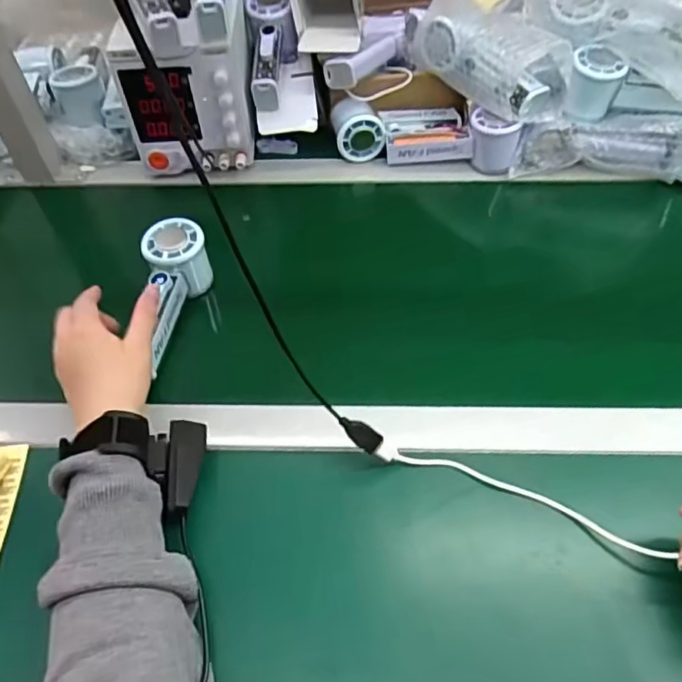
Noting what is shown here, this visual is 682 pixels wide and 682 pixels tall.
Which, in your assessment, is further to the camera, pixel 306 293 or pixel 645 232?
pixel 306 293

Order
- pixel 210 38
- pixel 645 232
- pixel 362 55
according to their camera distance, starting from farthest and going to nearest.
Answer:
pixel 645 232
pixel 362 55
pixel 210 38

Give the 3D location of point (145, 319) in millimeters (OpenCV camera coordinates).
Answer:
(-154, -17, 457)

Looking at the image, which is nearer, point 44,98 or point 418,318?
point 44,98

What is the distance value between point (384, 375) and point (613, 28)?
0.605 meters

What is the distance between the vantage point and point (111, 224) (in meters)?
0.807

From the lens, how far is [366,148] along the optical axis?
2.252 feet

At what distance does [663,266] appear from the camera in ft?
2.605

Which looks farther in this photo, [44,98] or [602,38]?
[44,98]

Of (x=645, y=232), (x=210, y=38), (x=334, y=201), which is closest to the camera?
(x=210, y=38)

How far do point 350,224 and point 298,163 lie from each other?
0.268m

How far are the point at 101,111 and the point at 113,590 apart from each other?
0.567 m

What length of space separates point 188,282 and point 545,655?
431 millimetres

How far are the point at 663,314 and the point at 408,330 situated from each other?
1.275 feet

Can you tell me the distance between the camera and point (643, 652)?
391mm

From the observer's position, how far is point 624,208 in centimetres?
71.9

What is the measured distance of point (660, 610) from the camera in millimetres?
389

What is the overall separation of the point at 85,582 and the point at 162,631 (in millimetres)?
53

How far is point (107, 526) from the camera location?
0.361 metres

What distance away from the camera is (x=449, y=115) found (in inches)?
27.85

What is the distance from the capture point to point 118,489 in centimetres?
37.9

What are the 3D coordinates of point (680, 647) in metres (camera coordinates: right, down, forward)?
(0.221, 0.199, 0.378)

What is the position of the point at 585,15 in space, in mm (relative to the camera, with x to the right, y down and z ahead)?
(253, -337, 602)
